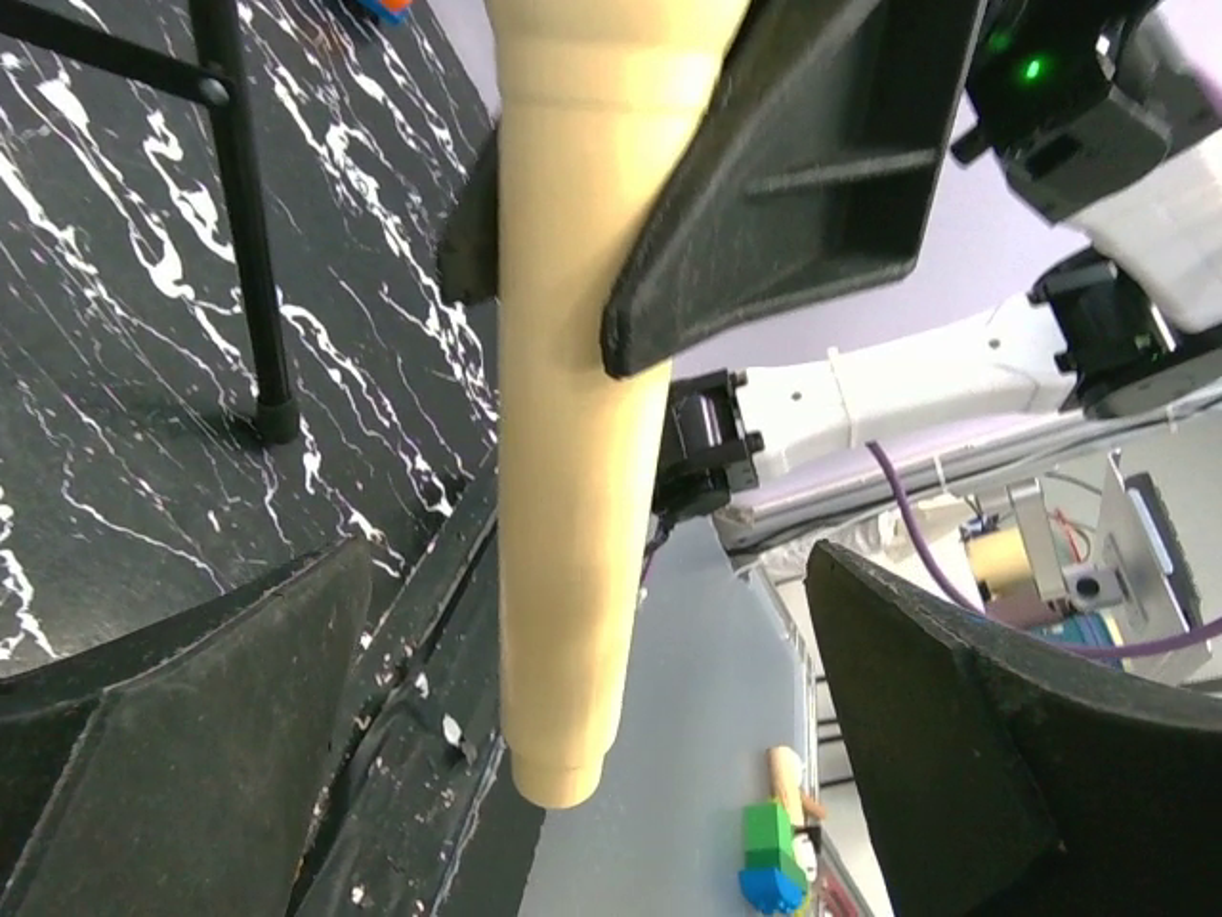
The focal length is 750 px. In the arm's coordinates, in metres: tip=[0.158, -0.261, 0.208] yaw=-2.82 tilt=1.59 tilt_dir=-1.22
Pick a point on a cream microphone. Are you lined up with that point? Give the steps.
Cream microphone: pixel (608, 81)
Spot straight below the gripper: (577, 559)
Gap right in the picture: about -0.065 m (as if seen from straight overhead; perspective puts the point's pixel right of the landing spot)
Gap up in the picture: about 0.028 m
Picture right, in the arm's axes = (cos(yaw), sin(yaw)) = (cos(-2.82), sin(-2.82)) = (-0.949, -0.316)
Picture up, in the arm's axes = (-sin(yaw), cos(yaw)) = (0.316, -0.949)
Move = gap right * picture right + gap up * picture up = -0.065 * (-0.949, -0.316) + 0.028 * (0.316, -0.949) = (0.071, -0.006) m
Goal = tip + move = (0.158, -0.261) + (0.071, -0.006) = (0.229, -0.267) m
Distance to move = sqrt(0.071^2 + (-0.006)^2) = 0.071 m
Lined up (within 0.02 m)? 0.071 >= 0.02, so no
